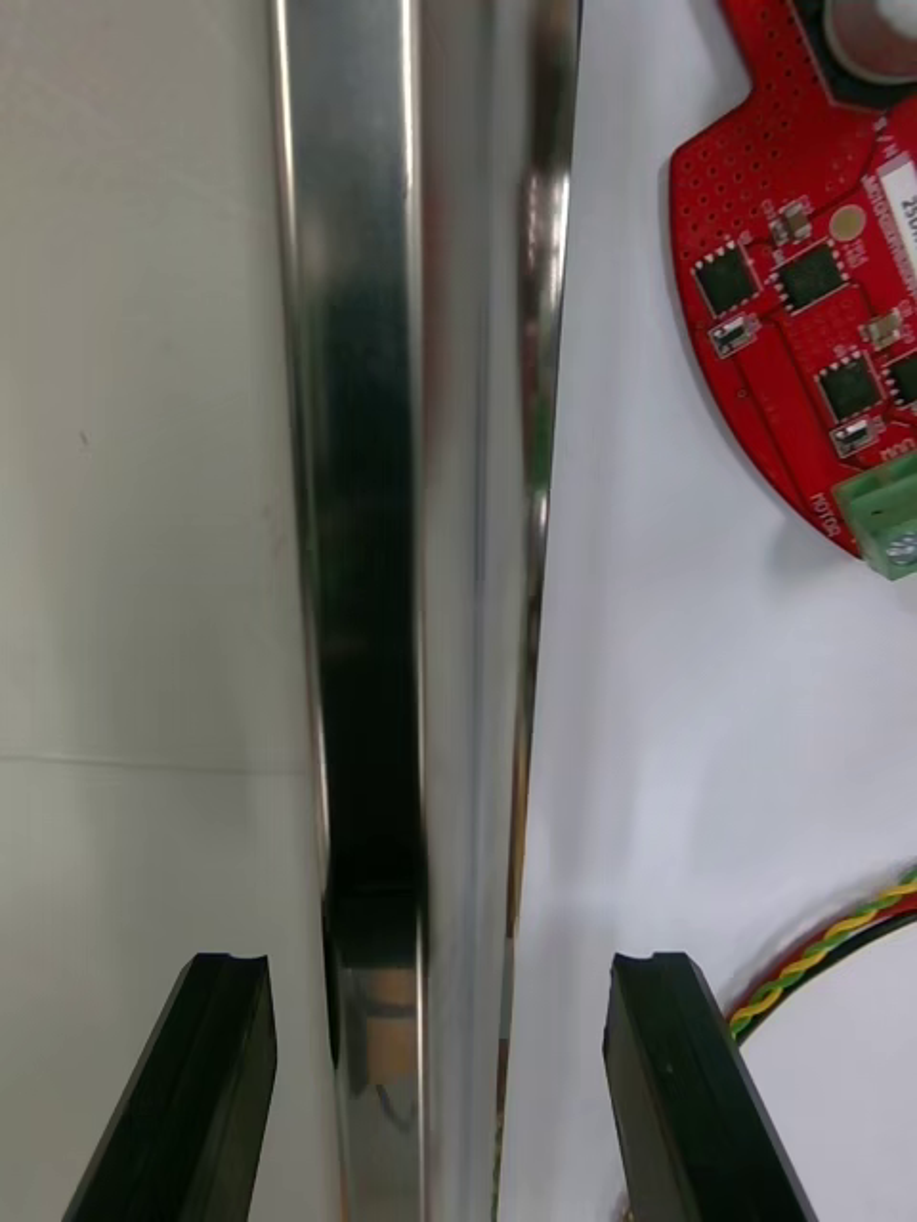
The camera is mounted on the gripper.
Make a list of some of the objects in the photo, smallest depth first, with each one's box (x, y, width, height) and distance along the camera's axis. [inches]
red circuit board: [671, 0, 246, 554]; 3.2 in
twisted multicolored wire: [730, 867, 187, 170]; 4.5 in

